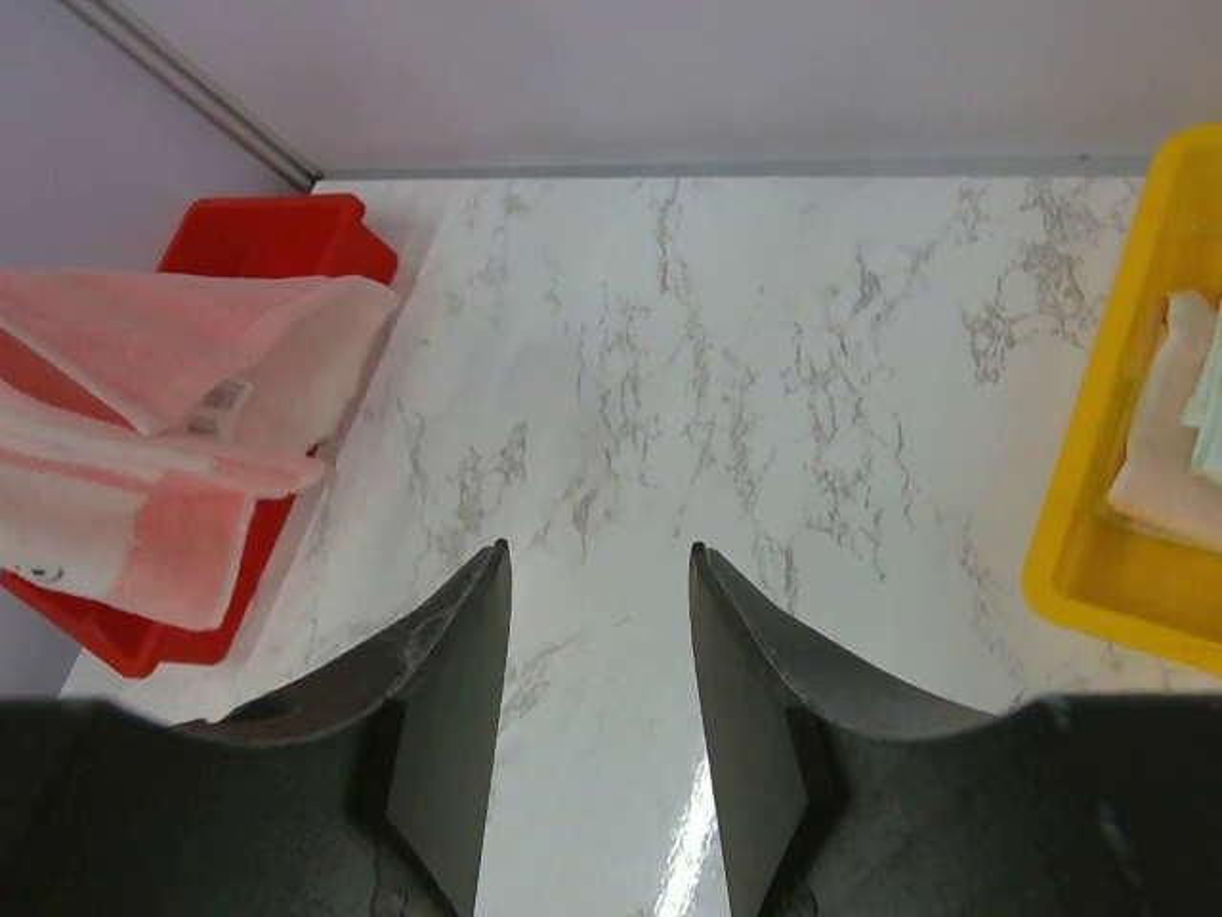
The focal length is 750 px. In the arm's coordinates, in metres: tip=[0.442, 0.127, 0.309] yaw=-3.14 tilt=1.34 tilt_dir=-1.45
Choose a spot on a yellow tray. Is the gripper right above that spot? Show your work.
Yellow tray: at (1100, 577)
Spot straight below the gripper: (862, 716)
Error right in the picture ≈ 0.120 m
Error up in the picture ≈ 0.055 m
Picture right, in the arm's axes = (cos(yaw), sin(yaw)) = (cos(-3.14), sin(-3.14)) = (-1.000, -0.002)
Picture up, in the arm's axes = (-sin(yaw), cos(yaw)) = (0.002, -1.000)
Move = error right * picture right + error up * picture up = 0.120 * (-1.000, -0.002) + 0.055 * (0.002, -1.000) = (-0.120, -0.055) m
Target = tip + move = (0.442, 0.127) + (-0.120, -0.055) = (0.322, 0.072) m
Distance to move = sqrt((-0.120)^2 + (-0.055)^2) = 0.132 m
Lined up (within 0.02 m)? 0.132 >= 0.02, so no
